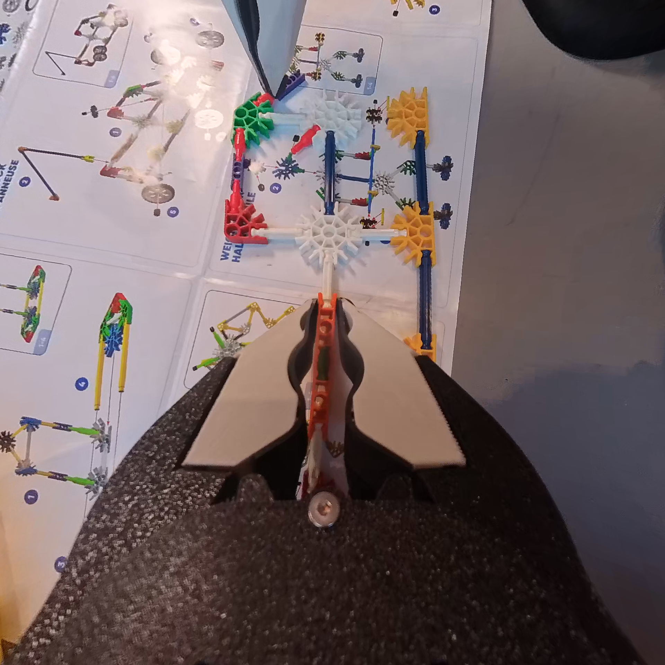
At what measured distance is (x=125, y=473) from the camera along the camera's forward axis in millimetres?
62

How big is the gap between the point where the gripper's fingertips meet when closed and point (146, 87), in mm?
185

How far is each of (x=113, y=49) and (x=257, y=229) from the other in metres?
0.16

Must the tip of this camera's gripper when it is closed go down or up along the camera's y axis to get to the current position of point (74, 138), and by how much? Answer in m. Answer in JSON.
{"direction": "up", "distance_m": 0.104}

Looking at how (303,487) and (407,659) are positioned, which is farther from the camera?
(303,487)

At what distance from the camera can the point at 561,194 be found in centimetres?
16.3

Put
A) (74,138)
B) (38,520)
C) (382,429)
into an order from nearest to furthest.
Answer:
1. (382,429)
2. (38,520)
3. (74,138)

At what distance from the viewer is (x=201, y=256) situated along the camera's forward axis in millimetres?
159

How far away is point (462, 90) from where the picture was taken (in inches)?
6.89

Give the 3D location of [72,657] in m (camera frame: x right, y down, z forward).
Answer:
(-0.034, 0.043, 0.037)

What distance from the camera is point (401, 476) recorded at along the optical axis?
62 millimetres

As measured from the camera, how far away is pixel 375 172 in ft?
0.55

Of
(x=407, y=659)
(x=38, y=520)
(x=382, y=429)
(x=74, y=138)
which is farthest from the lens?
(x=74, y=138)

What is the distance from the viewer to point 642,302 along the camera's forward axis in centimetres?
15.2

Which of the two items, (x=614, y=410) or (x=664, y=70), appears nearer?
(x=614, y=410)

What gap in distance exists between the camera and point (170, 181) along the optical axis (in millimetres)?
167

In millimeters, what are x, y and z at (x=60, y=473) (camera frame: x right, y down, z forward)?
(-137, 71, 140)

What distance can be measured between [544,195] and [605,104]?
75 mm

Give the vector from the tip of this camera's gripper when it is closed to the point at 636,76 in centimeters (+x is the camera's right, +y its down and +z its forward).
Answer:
(19.0, -14.6, 2.2)

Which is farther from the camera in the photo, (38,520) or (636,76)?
(636,76)

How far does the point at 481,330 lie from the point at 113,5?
31.6 cm

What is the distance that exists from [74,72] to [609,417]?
37.4 centimetres

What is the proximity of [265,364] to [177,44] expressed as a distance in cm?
23.1

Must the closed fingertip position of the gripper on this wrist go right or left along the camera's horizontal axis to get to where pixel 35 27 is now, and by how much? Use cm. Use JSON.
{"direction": "left", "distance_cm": 19.5}

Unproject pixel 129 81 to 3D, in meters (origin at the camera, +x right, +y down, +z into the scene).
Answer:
(-0.129, -0.160, 0.178)

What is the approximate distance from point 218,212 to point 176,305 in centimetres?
6.0

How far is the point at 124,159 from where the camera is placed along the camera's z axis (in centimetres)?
16.9
